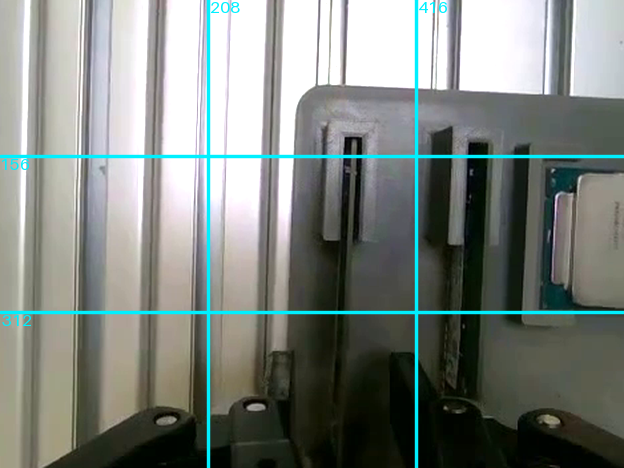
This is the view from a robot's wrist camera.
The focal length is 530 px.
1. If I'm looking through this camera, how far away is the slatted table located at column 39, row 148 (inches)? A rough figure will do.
7 inches
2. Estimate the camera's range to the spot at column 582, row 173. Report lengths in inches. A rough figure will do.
6 inches
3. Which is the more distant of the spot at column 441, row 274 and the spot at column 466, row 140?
the spot at column 441, row 274
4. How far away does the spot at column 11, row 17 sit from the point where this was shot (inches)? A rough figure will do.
7 inches
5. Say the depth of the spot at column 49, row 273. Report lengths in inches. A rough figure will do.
7 inches
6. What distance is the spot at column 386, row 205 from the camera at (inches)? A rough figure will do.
7 inches
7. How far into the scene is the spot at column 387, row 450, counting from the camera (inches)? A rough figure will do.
7 inches
